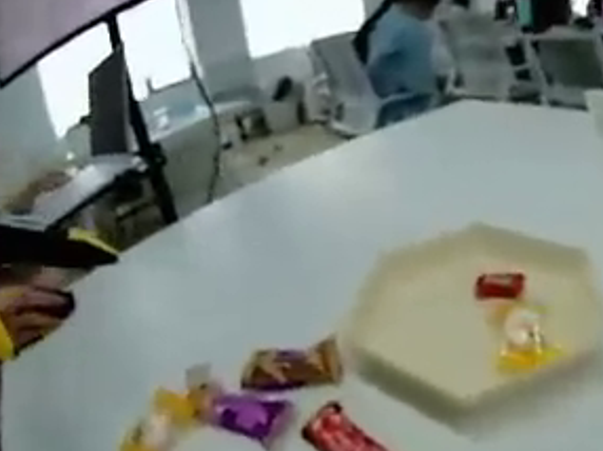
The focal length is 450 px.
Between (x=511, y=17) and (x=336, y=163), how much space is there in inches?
140.64

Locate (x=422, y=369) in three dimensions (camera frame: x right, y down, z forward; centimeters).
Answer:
(8.6, 10.6, 30.7)

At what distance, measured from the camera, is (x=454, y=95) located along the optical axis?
2.400 m

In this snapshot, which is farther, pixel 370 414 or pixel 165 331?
pixel 165 331

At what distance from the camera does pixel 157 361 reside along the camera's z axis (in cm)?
42.9

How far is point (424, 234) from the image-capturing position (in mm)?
501

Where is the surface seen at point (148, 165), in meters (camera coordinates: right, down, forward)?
(-0.368, -0.144, 1.008)

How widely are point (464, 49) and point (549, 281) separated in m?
2.375

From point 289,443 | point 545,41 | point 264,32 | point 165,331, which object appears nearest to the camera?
point 289,443

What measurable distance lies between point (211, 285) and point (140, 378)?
15.6 cm

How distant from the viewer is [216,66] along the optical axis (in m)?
4.728

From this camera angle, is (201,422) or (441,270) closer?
(201,422)

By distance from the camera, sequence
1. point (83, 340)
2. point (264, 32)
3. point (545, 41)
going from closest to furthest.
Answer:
point (83, 340)
point (545, 41)
point (264, 32)

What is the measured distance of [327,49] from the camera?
83.96 inches

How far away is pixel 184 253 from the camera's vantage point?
65.6 cm

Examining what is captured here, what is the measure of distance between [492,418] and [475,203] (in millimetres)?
345

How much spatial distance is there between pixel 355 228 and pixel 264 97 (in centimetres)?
470.7

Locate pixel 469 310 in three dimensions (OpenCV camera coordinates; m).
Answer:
(0.139, 0.071, 0.349)

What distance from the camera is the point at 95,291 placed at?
0.644 meters

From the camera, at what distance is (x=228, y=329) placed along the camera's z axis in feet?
1.448

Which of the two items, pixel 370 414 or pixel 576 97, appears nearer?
pixel 370 414

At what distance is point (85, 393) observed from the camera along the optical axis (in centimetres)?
42.1
